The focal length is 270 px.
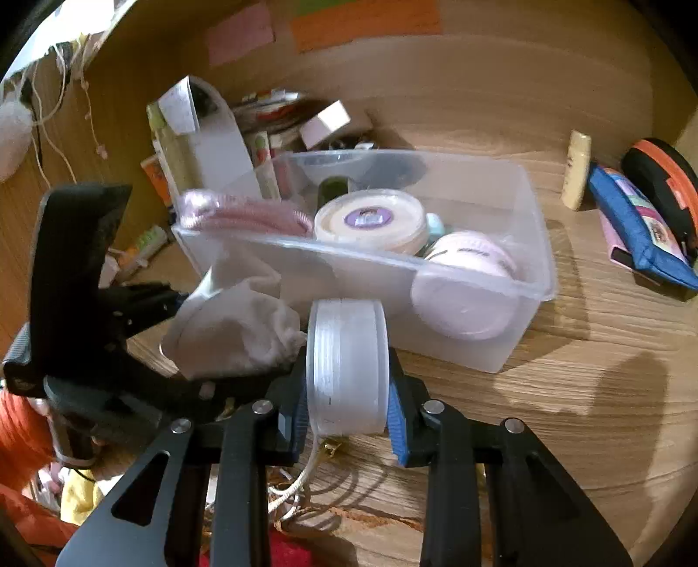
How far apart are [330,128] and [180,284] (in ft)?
0.83

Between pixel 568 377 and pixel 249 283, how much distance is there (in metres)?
0.20

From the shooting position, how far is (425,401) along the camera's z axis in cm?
8.2

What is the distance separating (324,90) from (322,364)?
1.254 ft

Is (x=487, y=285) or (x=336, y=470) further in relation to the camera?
(x=336, y=470)

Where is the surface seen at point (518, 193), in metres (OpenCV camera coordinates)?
(0.145, -0.080, 0.181)

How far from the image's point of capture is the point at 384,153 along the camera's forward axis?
228mm

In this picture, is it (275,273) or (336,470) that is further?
(275,273)

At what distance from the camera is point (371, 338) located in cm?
10.4

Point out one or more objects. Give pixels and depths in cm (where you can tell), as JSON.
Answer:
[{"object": "pink coil", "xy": [249, 214], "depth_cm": 16.3}, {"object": "round white jar", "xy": [347, 367], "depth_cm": 9.7}, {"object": "pink round case", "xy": [471, 257], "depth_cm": 11.8}, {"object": "cream tube", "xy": [576, 170]}, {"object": "purple label", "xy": [371, 218], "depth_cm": 15.3}, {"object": "wooden desk", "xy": [567, 393]}]

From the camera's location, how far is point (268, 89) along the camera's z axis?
0.33 m

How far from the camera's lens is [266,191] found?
273 mm

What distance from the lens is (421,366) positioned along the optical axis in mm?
152

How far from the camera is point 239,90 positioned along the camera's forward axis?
0.34 meters

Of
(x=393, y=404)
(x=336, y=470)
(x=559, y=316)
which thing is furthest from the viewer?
(x=559, y=316)

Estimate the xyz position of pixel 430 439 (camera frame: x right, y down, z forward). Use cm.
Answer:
(2.5, 4.3, 6.7)

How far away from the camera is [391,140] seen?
335 millimetres

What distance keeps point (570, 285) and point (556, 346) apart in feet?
0.23
